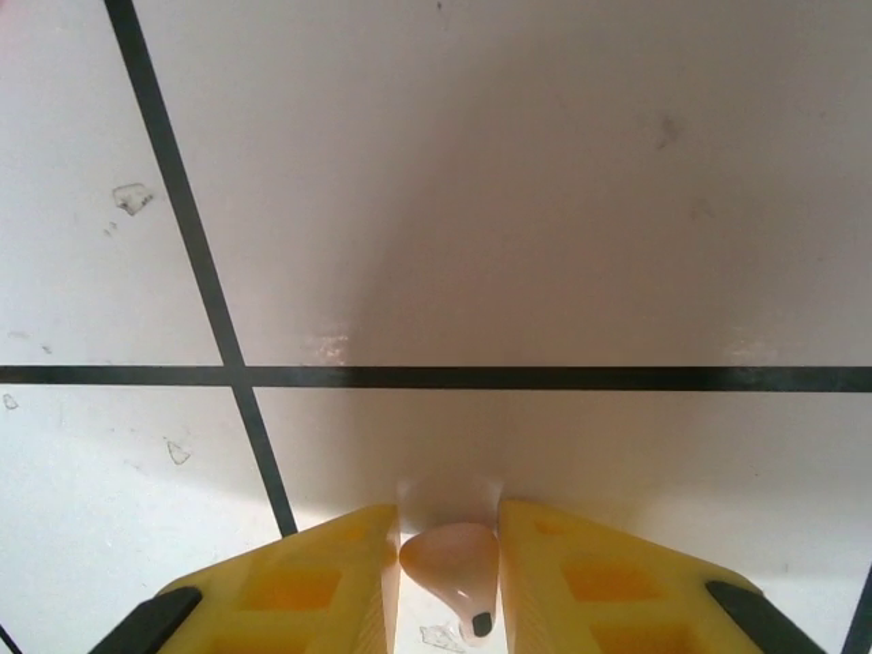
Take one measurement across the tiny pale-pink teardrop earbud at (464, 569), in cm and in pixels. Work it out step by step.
True span ≈ 1.6 cm
Opposite edges: (429, 529), (495, 604)
Span in pixels = √((495 − 429)² + (604 − 529)²) = 100 px
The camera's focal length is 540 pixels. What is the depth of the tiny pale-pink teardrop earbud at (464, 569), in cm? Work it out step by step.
Distance from the camera = focal length × true span / span in pixels = 540 × 1.6 / 100 = 8.6 cm
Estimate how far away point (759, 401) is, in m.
0.073
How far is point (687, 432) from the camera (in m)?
0.077
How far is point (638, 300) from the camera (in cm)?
7.0
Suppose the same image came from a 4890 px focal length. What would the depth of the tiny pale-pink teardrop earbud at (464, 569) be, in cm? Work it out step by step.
Distance from the camera = focal length × true span / span in pixels = 4890 × 1.6 / 100 = 78.2 cm
